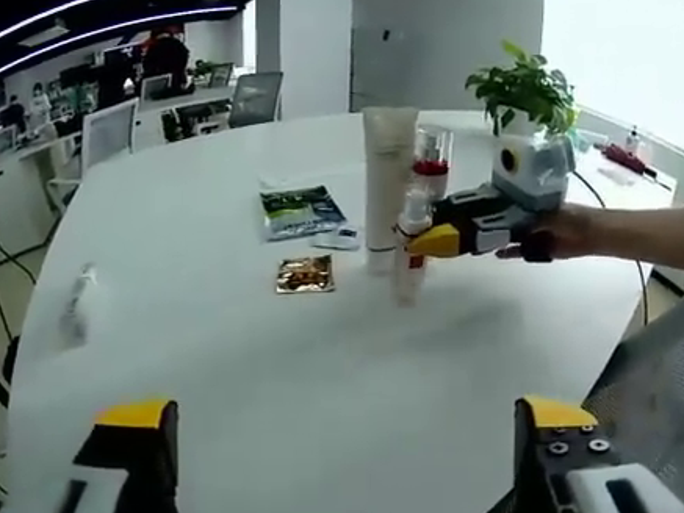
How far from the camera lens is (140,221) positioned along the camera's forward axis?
1.631ft

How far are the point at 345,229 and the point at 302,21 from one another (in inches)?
109.04

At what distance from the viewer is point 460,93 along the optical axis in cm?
256.2

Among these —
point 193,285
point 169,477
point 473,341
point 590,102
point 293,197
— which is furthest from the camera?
point 590,102

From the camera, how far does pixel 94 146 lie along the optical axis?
1255 mm

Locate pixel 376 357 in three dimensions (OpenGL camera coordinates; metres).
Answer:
(0.030, -0.090, -0.284)

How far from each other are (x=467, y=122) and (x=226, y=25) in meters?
5.269

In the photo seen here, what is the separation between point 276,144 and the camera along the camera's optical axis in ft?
2.760

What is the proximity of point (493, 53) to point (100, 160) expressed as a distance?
2900 mm

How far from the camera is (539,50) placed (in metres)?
1.814

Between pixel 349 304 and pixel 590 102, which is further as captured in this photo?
pixel 590 102

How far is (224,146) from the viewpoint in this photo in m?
0.857

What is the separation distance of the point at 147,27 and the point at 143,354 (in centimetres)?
579.7

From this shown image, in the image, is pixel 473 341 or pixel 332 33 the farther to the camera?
pixel 332 33

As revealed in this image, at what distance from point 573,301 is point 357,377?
286mm

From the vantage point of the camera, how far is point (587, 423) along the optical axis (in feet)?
0.232

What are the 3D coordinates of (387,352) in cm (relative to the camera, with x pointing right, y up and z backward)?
(4.1, -8.7, -28.7)

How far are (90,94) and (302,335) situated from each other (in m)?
4.490

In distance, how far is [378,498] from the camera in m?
0.179

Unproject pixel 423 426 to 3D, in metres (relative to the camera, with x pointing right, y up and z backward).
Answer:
(0.062, -0.131, -0.225)

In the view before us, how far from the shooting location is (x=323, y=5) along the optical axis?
2320 millimetres

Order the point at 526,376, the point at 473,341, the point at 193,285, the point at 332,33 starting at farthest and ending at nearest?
the point at 332,33, the point at 193,285, the point at 473,341, the point at 526,376
